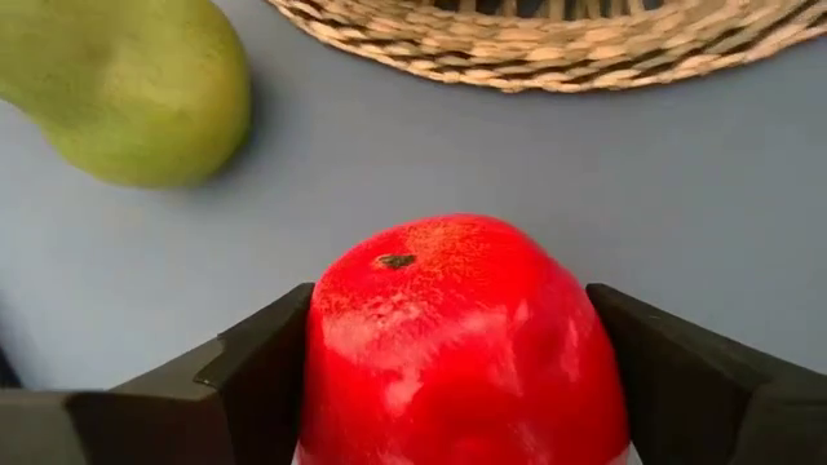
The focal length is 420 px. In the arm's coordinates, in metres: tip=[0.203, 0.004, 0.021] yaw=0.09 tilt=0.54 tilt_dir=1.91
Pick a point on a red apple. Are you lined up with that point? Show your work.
Red apple: at (467, 337)
Spot straight below the gripper: (455, 308)
Offset right in the picture ≈ 0.004 m
Offset up in the picture ≈ -0.004 m
Picture right, in the arm's axes = (cos(yaw), sin(yaw)) = (cos(0.09), sin(0.09)) = (0.996, 0.090)
Picture up, in the arm's axes = (-sin(yaw), cos(yaw)) = (-0.090, 0.996)
Move = offset right * picture right + offset up * picture up = 0.004 * (0.996, 0.090) + (-0.004) * (-0.090, 0.996) = (0.004, -0.004) m
Goal = tip + move = (0.203, 0.004) + (0.004, -0.004) = (0.207, 0.000) m
Distance to move = sqrt(0.004^2 + (-0.004)^2) = 0.006 m
Lined up (within 0.02 m)? 0.006 < 0.02, so yes
